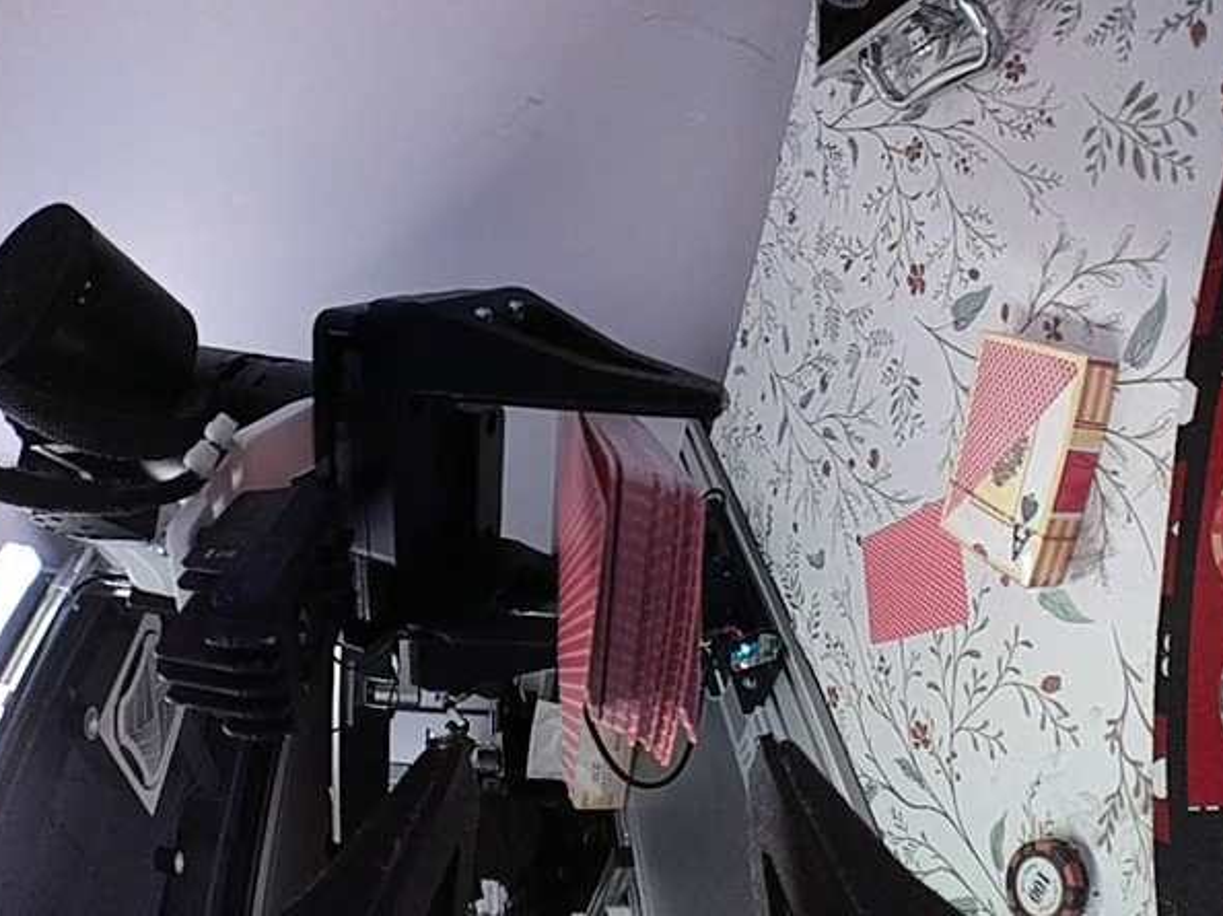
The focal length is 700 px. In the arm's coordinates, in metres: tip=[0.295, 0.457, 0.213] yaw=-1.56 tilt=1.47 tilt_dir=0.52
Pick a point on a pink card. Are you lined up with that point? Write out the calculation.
Pink card: pixel (913, 556)
Going straight down, the gripper lands: right of the picture
Offset right in the picture: about -0.174 m
Offset up in the picture: about 0.122 m
Picture right, in the arm's axes = (cos(yaw), sin(yaw)) = (cos(-1.56), sin(-1.56)) = (0.011, -1.000)
Picture up, in the arm's axes = (-sin(yaw), cos(yaw)) = (1.000, 0.011)
Move = offset right * picture right + offset up * picture up = -0.174 * (0.011, -1.000) + 0.122 * (1.000, 0.011) = (0.120, 0.175) m
Target = tip + move = (0.295, 0.457) + (0.120, 0.175) = (0.415, 0.632) m
Length of the move = sqrt(0.120^2 + 0.175^2) = 0.212 m
Lined up (within 0.02 m)? 0.212 >= 0.02, so no
